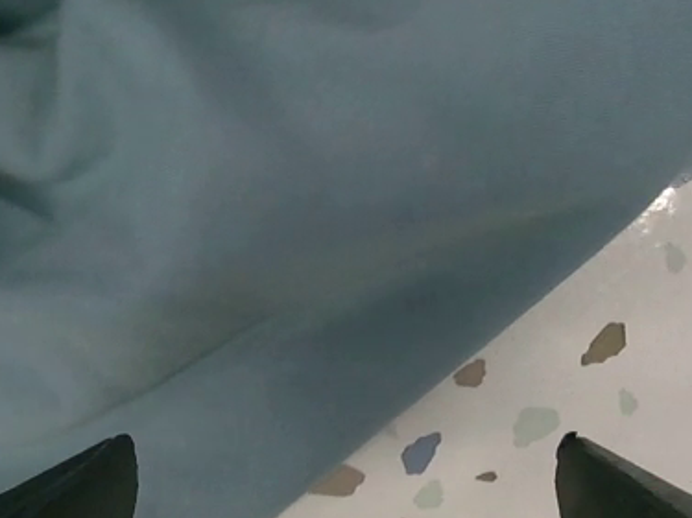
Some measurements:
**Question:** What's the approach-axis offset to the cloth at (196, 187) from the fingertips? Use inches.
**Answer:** 2.8 in ahead.

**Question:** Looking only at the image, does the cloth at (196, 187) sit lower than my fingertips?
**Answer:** No.

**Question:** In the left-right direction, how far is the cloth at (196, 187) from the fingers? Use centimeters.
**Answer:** Best guess: 3.8 cm left.

